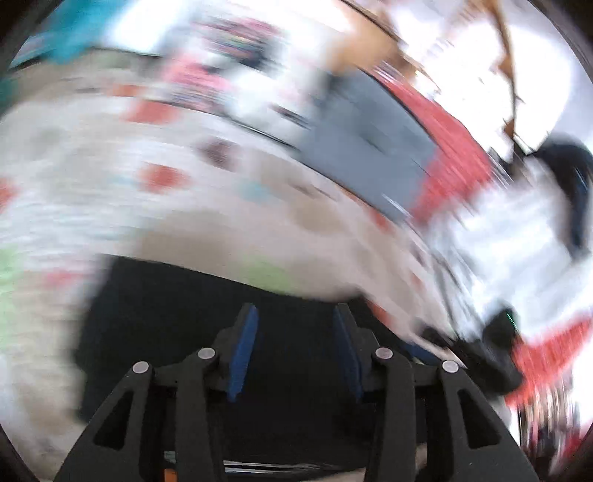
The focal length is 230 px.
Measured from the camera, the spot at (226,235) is 26.0 cm away.
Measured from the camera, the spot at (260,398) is 15.3 cm away.
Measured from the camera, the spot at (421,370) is 6.7 cm away.
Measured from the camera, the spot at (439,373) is 6.1 cm away.
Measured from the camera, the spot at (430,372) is 6.5 cm away.
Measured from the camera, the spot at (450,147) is 54.4 cm away.
